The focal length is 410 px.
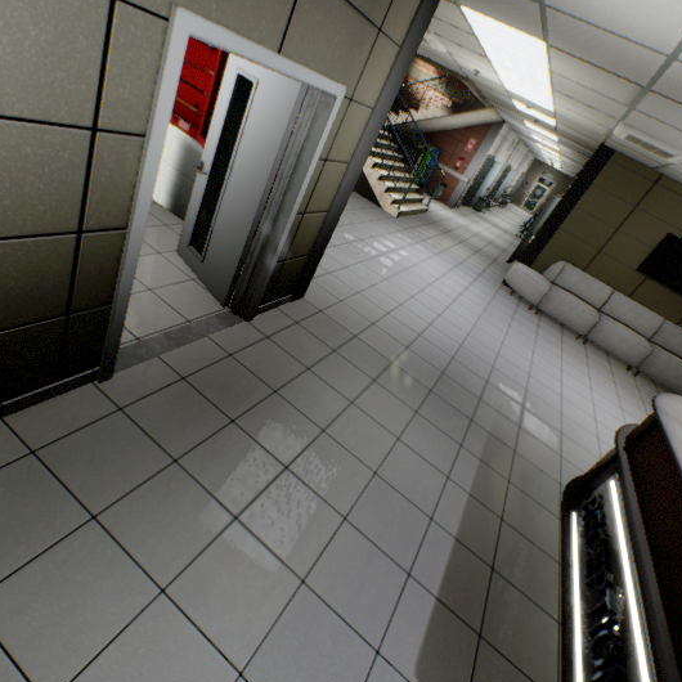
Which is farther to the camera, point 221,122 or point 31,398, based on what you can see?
point 221,122

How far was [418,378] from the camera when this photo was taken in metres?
4.47

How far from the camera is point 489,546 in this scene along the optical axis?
3070 mm

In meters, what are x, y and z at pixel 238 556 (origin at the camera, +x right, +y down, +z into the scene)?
(-0.54, 1.13, 2.27)

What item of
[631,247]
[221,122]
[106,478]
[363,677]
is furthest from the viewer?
[631,247]

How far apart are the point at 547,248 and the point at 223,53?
7540mm

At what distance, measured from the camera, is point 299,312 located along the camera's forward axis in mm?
4496

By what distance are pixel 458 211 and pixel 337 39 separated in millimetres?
13724

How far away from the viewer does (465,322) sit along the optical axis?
6391 mm

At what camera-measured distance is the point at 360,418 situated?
356 centimetres

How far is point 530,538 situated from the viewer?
3312 millimetres

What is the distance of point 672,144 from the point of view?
4.99 meters

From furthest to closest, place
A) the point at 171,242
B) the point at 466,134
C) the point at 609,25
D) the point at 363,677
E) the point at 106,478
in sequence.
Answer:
the point at 466,134 → the point at 171,242 → the point at 609,25 → the point at 106,478 → the point at 363,677

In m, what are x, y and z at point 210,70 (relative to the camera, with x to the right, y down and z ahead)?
(-1.37, -2.85, 4.17)

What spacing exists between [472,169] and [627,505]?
45.2ft

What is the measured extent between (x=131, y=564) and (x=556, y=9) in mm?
4501

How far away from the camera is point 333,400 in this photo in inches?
141

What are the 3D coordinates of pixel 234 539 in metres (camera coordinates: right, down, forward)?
(-0.58, 1.07, 2.33)

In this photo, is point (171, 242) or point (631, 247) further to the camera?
point (631, 247)

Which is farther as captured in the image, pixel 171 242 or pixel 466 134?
pixel 466 134

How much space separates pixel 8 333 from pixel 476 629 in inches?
118

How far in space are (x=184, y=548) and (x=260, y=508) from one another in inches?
18.6

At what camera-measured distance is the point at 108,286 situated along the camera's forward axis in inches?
92.0
